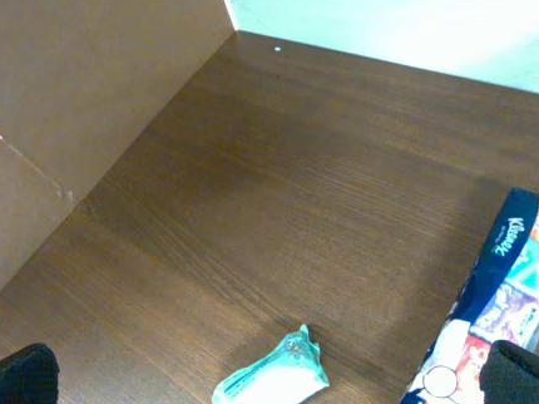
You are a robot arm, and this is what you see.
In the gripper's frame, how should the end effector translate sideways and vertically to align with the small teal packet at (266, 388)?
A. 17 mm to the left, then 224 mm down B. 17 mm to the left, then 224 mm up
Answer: A
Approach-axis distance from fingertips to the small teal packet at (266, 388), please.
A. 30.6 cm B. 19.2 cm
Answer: B
